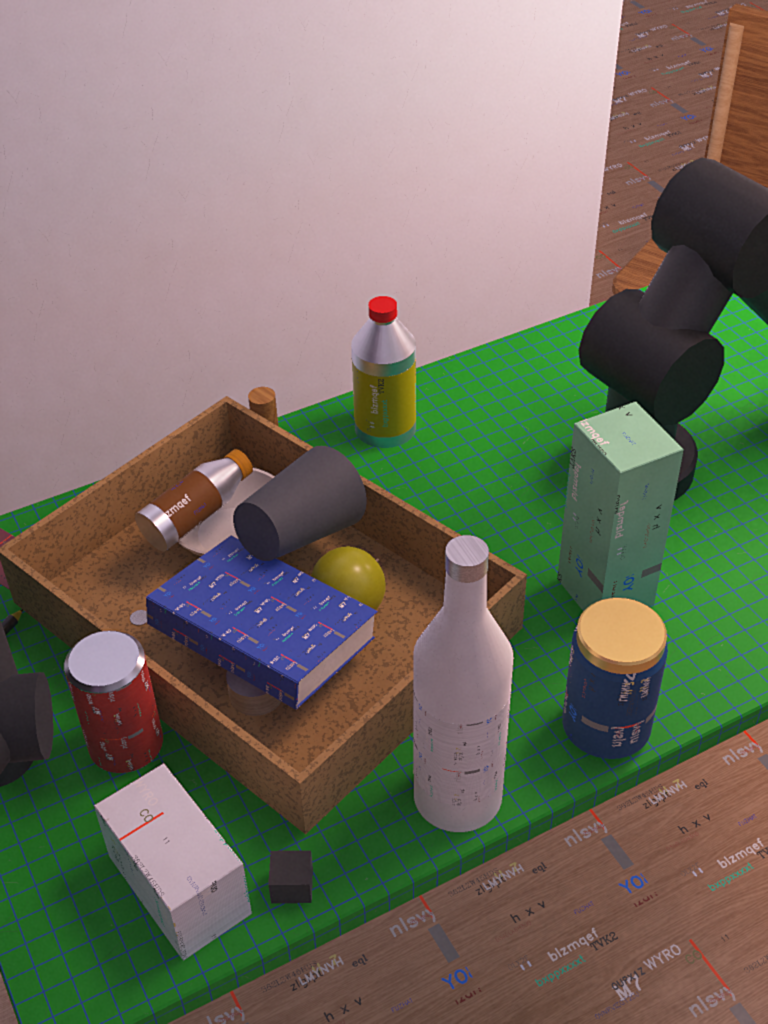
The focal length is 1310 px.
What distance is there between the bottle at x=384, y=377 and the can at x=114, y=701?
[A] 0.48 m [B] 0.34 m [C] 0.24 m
A
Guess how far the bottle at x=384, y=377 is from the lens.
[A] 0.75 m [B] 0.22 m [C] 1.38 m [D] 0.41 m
C
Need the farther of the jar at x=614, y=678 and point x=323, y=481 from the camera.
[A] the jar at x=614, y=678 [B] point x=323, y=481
B
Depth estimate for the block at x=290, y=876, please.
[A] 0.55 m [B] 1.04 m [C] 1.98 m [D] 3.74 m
B
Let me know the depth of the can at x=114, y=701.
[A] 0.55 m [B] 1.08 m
B
